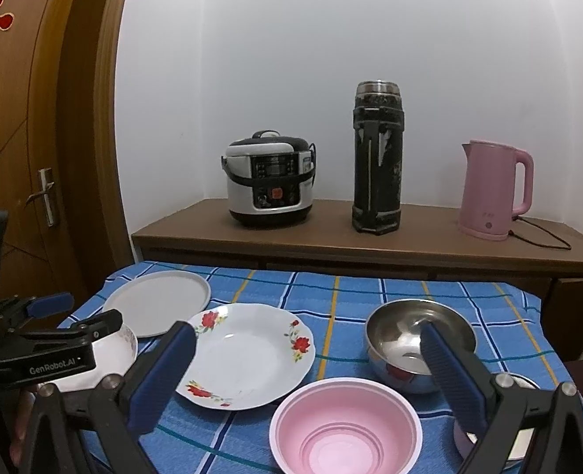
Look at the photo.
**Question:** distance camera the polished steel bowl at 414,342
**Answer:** 11.4 inches.

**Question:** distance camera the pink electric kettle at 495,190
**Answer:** 19.1 inches.

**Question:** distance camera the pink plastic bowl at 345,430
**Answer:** 7.9 inches.

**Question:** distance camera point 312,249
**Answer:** 20.5 inches.

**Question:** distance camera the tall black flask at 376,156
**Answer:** 19.8 inches.

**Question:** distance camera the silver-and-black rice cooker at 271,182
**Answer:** 22.7 inches.

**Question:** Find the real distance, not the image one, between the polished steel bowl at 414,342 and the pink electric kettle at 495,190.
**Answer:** 17.6 inches.

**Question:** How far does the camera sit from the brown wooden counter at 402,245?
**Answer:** 20.0 inches.

